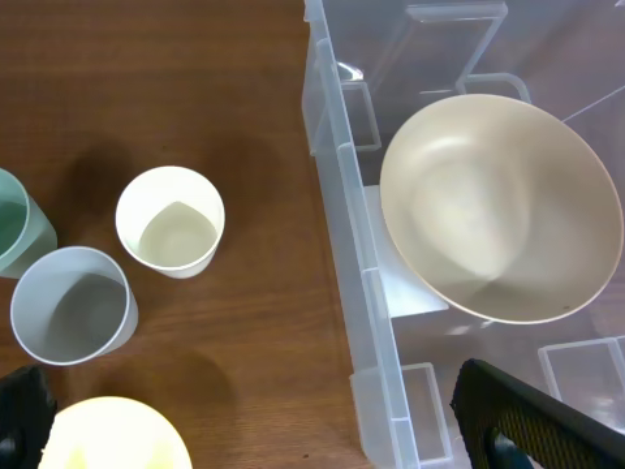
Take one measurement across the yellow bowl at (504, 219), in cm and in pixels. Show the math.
True size ≈ 19.9 cm
Edges: (411, 118), (592, 299)
Size in pixels = sqrt((592 - 411)^2 + (299 - 118)^2) = 256 px
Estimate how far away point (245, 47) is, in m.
0.451
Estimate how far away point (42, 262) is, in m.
0.282
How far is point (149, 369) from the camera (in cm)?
34.7
